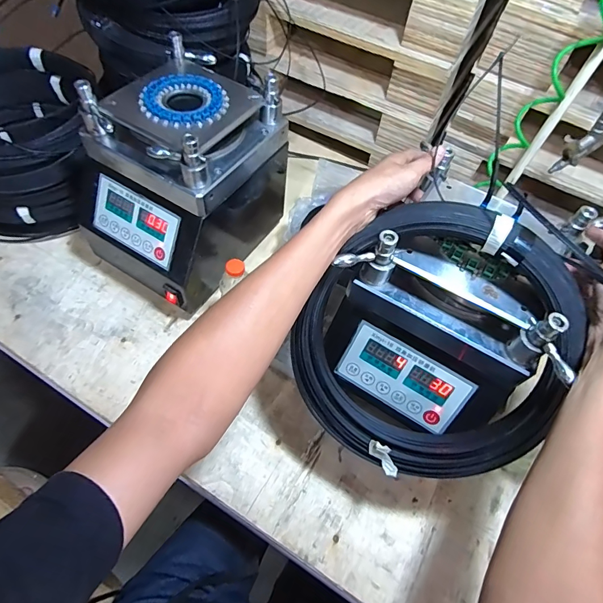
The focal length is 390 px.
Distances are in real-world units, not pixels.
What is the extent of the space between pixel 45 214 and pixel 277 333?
0.596 m

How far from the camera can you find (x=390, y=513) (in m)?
0.539

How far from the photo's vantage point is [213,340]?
1.067ft

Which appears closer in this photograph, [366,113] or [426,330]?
[426,330]

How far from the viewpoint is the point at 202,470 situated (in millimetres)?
550

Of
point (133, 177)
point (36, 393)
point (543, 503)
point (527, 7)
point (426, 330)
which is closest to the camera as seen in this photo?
point (543, 503)

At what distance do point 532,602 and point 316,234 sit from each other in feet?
1.072

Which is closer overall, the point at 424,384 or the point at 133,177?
the point at 424,384

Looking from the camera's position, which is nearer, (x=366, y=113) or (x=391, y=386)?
(x=391, y=386)

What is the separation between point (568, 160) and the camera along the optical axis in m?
0.622

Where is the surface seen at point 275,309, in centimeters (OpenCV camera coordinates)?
(-2.4, 0.7, 35.1)

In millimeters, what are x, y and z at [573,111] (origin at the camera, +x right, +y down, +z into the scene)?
(519, -363, 751)

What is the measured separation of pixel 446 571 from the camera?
0.512 m

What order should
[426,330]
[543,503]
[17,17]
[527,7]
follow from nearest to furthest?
1. [543,503]
2. [426,330]
3. [527,7]
4. [17,17]

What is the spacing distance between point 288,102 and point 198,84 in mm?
551

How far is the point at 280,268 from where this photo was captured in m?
0.360

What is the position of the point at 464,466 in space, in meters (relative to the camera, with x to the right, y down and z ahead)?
(0.178, 0.181, 0.431)

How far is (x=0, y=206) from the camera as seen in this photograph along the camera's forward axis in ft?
2.232

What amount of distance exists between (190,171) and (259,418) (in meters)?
0.361

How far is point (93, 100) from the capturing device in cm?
51.4

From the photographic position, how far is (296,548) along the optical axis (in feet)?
1.670

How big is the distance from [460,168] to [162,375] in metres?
0.843

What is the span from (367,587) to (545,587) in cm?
28.4
